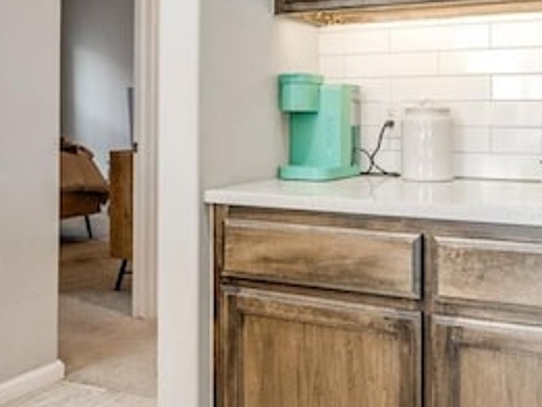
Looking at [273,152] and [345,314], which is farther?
[273,152]

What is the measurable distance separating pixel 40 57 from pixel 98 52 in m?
4.90

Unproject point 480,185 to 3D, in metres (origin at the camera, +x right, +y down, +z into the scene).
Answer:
(0.57, -0.05, 2.02)

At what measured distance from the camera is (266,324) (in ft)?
6.32

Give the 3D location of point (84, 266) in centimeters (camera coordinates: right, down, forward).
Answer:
(-141, 45, 582)

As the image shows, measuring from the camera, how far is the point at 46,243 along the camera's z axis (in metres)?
3.34

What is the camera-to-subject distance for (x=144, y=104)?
4105 millimetres

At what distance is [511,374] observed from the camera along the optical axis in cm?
163

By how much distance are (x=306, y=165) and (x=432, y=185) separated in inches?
15.9

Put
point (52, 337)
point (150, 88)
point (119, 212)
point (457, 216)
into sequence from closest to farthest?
point (457, 216)
point (52, 337)
point (150, 88)
point (119, 212)

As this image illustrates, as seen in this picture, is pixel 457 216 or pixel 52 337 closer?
pixel 457 216

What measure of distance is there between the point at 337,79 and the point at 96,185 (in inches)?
162

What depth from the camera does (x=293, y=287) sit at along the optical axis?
1.87 metres

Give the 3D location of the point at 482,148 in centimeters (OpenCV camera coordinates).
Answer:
(63, -17, 219)

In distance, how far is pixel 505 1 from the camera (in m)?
1.89

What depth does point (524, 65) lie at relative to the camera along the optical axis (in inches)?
82.7

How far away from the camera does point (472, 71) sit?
218 centimetres

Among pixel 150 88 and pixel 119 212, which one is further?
pixel 119 212

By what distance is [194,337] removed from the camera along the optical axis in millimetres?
1979

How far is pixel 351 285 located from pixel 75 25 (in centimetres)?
703

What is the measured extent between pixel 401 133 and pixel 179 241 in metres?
0.73

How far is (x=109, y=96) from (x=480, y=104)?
20.4ft

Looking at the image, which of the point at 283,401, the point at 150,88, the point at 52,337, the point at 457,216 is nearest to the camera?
the point at 457,216
